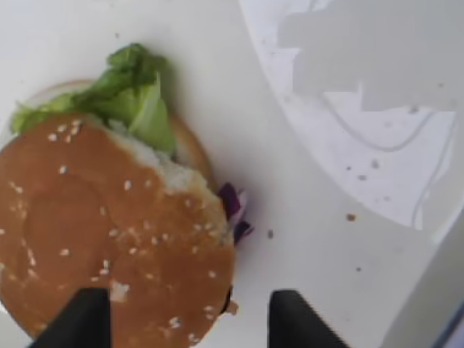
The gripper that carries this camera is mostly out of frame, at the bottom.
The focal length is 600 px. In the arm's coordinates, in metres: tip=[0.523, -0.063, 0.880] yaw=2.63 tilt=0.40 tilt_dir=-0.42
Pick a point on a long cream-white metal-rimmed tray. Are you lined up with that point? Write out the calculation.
Long cream-white metal-rimmed tray: pixel (356, 80)
Going straight down, the gripper lands at: (304, 157)
Offset right in the image ≈ 0.015 m
Offset up in the image ≈ 0.029 m
Image right, in the arm's axes = (cos(yaw), sin(yaw)) = (cos(2.63), sin(2.63)) = (-0.872, 0.490)
Image up, in the arm's axes = (-sin(yaw), cos(yaw)) = (-0.490, -0.872)
Move = offset right * image right + offset up * image up = 0.015 * (-0.872, 0.490) + 0.029 * (-0.490, -0.872) = (-0.027, -0.018) m
Goal = tip + move = (0.523, -0.063) + (-0.027, -0.018) = (0.496, -0.081) m
Length of the move = sqrt((-0.027)^2 + (-0.018)^2) = 0.032 m
Lined up (within 0.02 m)? 0.032 >= 0.02, so no
